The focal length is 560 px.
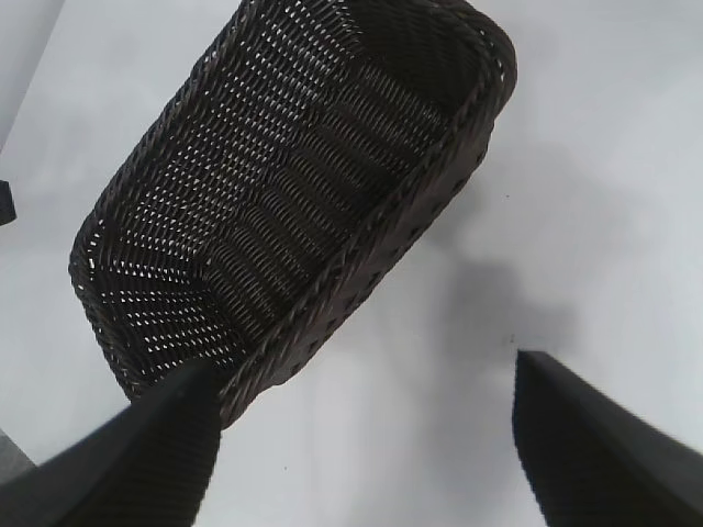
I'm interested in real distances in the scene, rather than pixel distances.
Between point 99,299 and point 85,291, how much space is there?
0.40 inches

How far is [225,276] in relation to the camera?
1.388 feet

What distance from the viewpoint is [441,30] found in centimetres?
30.6

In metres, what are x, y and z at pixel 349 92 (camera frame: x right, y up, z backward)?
(-0.004, 0.117, -0.416)

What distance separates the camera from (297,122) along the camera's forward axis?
0.413 m

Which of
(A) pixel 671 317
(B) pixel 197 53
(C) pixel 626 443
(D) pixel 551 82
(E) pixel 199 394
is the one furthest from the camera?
(B) pixel 197 53

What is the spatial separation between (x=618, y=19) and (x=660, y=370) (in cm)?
21.6

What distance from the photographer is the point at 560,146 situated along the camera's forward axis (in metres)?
0.347

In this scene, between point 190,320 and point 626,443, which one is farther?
point 190,320

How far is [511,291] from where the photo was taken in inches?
13.17

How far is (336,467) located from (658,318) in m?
0.204

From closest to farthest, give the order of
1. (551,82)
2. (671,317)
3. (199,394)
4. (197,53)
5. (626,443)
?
(626,443) < (199,394) < (671,317) < (551,82) < (197,53)

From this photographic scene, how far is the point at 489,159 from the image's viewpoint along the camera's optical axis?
14.41 inches

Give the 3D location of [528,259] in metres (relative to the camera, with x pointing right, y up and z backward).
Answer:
(0.103, -0.005, -0.335)

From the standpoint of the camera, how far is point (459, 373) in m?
0.334

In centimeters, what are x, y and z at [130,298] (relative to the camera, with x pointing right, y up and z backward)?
(-15.0, -3.1, -37.7)

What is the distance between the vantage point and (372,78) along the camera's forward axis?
16.09 inches

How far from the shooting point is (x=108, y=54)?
2.026ft

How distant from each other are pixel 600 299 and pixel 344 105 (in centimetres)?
22.1

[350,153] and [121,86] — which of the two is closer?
[350,153]

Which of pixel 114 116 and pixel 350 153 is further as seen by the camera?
pixel 114 116

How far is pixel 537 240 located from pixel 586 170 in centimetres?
5.0

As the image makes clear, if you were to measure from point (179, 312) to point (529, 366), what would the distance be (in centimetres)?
32.8
